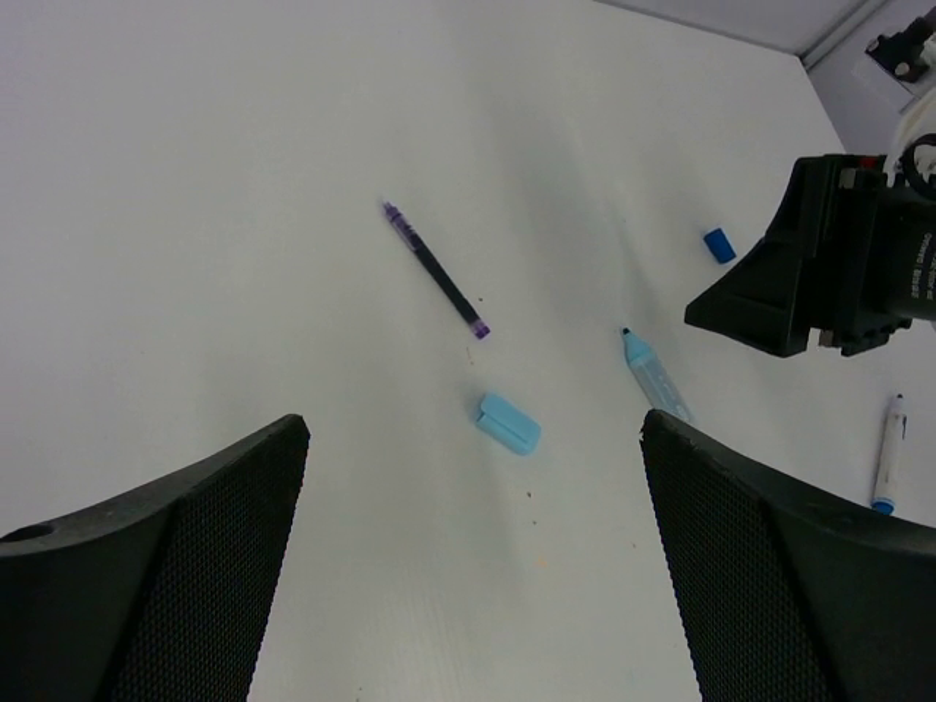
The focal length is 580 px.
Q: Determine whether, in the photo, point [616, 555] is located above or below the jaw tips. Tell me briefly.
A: In the photo, point [616, 555] is below the jaw tips.
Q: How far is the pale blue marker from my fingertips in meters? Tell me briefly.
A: Estimated at 0.308 m.
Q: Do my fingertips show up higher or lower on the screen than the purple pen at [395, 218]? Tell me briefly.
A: The fingertips are lower in the image.
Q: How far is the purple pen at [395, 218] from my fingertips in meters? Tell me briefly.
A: Estimated at 0.277 m.
